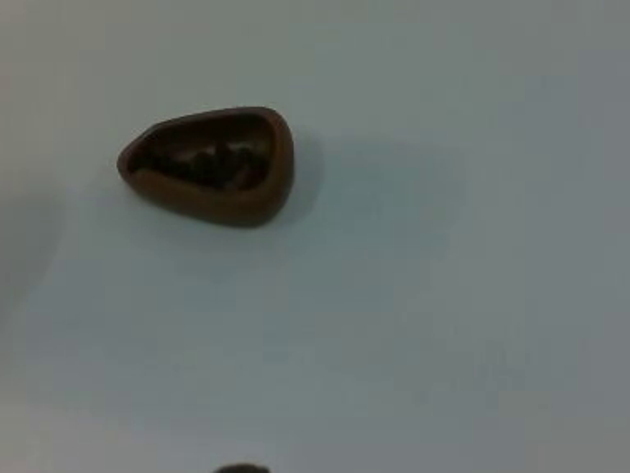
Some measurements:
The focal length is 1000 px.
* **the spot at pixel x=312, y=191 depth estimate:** 0.546 m
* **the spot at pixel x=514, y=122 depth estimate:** 0.574 m
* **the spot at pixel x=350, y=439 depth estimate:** 0.442 m
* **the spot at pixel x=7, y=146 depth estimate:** 0.580 m
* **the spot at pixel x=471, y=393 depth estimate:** 0.455 m
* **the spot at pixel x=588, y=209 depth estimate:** 0.527 m
